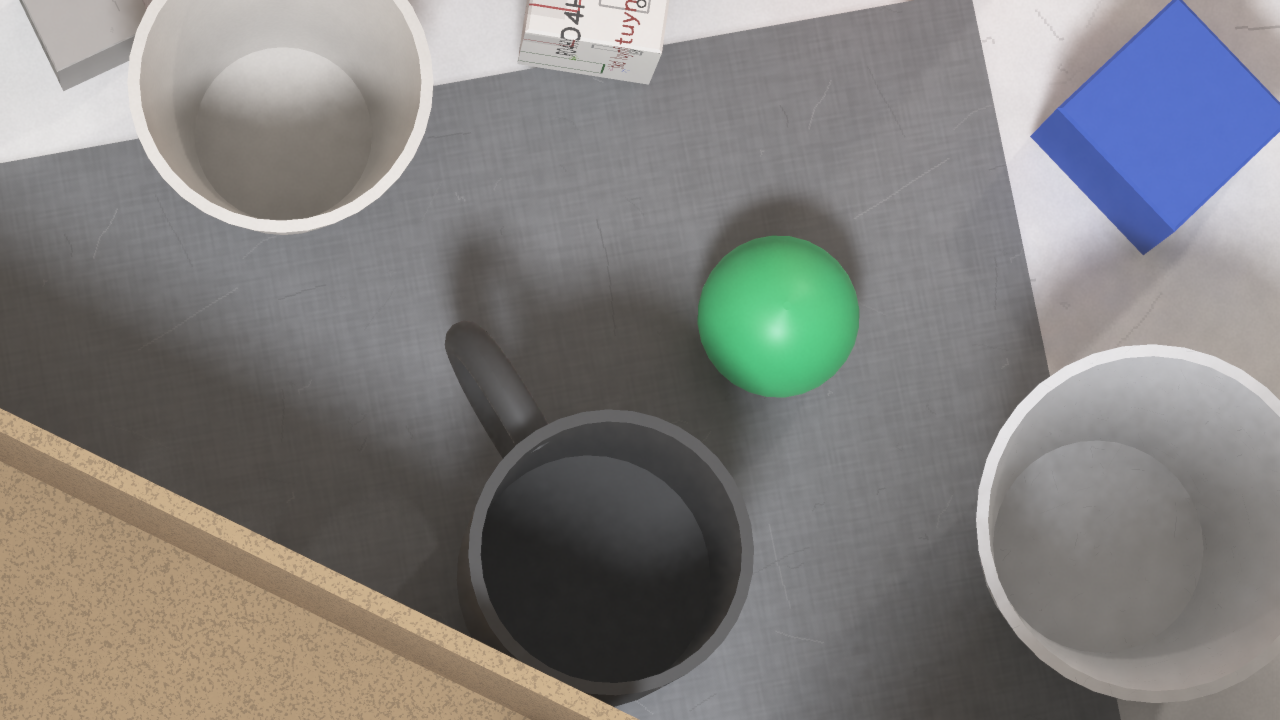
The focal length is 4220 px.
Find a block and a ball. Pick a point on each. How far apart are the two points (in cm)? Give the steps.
Block: at (1161, 126), depth: about 110.8 cm
Ball: at (778, 316), depth: about 109.6 cm
Offset in the image plane: about 11.3 cm
Depth offset = 110.8 - 109.6 = 1.2 cm
Distance = sqrt(offset in the image plane^2 + depth offset^2) = sqrt(11.3^2 + 1.2^2) = 11.4 cm
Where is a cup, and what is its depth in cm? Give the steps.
Location: (1139, 523)
Edges: (1128, 346), (1128, 699)
Size in the image = 699 - 346 = 353 px
True size: about 8.9 cm
Depth = focal length * true size / size in the image = 4220 * 8.9 / 353 = 106.4 cm
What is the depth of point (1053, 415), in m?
1.09
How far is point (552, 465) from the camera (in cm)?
112.6
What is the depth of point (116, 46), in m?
1.11
